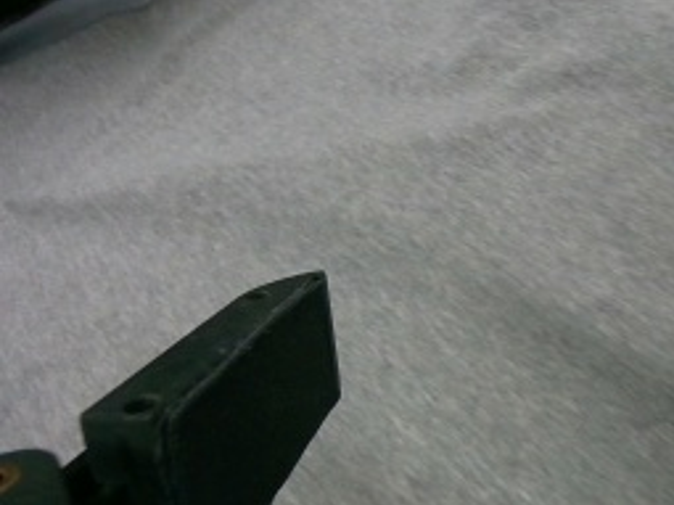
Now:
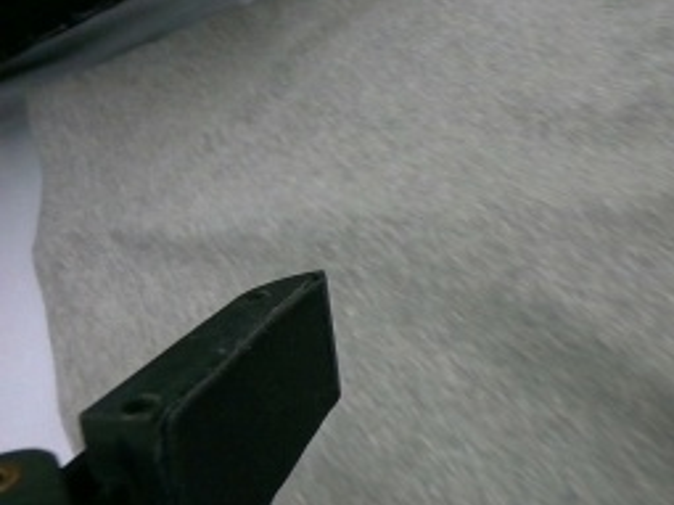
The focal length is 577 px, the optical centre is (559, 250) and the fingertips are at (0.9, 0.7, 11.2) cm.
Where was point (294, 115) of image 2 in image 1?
[180, 96]
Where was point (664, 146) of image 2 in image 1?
[488, 89]
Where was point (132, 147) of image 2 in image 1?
[33, 135]
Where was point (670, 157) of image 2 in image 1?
[491, 97]
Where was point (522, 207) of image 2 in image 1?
[360, 145]
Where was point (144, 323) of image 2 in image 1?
[33, 273]
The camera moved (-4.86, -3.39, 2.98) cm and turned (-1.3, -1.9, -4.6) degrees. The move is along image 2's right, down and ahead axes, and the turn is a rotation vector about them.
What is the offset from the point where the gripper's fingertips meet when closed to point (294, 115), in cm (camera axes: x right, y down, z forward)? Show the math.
Match in image 1: (180, 96)
Lens distortion: small
With the camera's turn undone = (180, 96) rotated by (1.3, 1.9, 4.6) degrees = (218, 56)
Disparity in x = 218 - 294 = -76 px
Pixels from centre = 218 - 559 = -341 px
Depth = (focal length * move right - pixels from centre * move ahead) / disparity = (577 * (-4.86) - (-341) * 2.98) / (-76) = (-2804.22 - (-1016.18)) / (-76) = -1788.04 / (-76) = 23.5 cm
Right of the camera = (x - centre x) * depth / focal length = (294 - 559) * 23.5 / 577 = -10.8 cm
Down from the camera = (y - centre y) * depth / focal length = (115 - 250) * 23.5 / 577 = -5.5 cm
From the fingertips = (right, down, depth) - fingertips = (-10.8, -5.5, 23.5) - (0.9, 0.7, 11.2) = (-11.7, -6.2, 12.3) cm
Between the fingers? no
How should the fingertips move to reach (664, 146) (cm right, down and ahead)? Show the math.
Match in image 1: (488, 89)
Lens distortion: small
With the camera's turn undone = (488, 89) rotated by (1.3, 1.9, 4.6) degrees = (521, 71)
Disparity in x = 521 - 664 = -143 px
Pixels from centre = 521 - 559 = -38 px
Depth = (focal length * move right - pixels from centre * move ahead) / disparity = (577 * (-4.86) - (-38) * 2.98) / (-143) = (-2804.22 - (-113.24)) / (-143) = -2690.98 / (-143) = 18.8 cm
Right of the camera = (x - centre x) * depth / focal length = (664 - 559) * 18.8 / 577 = 3.4 cm
Down from the camera = (y - centre y) * depth / focal length = (146 - 250) * 18.8 / 577 = -3.4 cm
From the fingertips = (right, down, depth) - fingertips = (3.4, -3.4, 18.8) - (0.9, 0.7, 11.2) = (2.5, -4.1, 7.6) cm
Between the fingers? no
